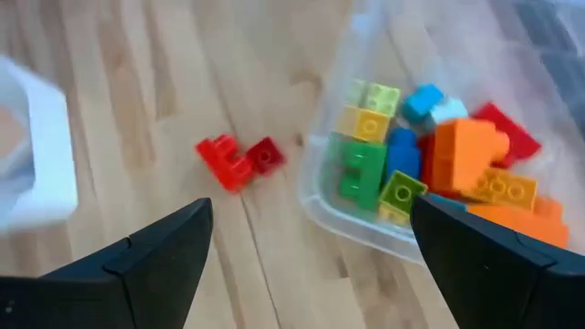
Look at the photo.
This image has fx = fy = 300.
d(point [502, 250], point [568, 34]) (cm): 37.4
lens-to-point [135, 154] distance (cm): 36.6
point [292, 143] ↔ point [135, 154] distance (cm): 19.5
distance camera to point [526, 176] (cm): 29.5
camera depth of point [502, 250] (cm): 6.7
front-most of point [292, 143], point [113, 38]: point [292, 143]
